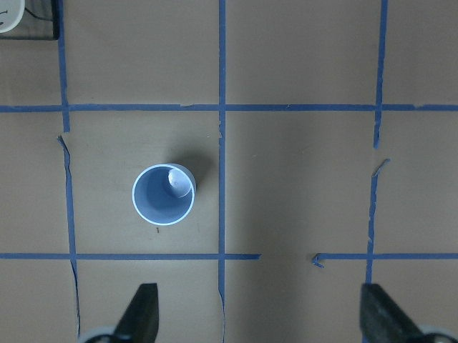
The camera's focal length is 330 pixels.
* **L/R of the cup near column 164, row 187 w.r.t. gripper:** left
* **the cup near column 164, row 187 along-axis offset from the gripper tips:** 363 mm
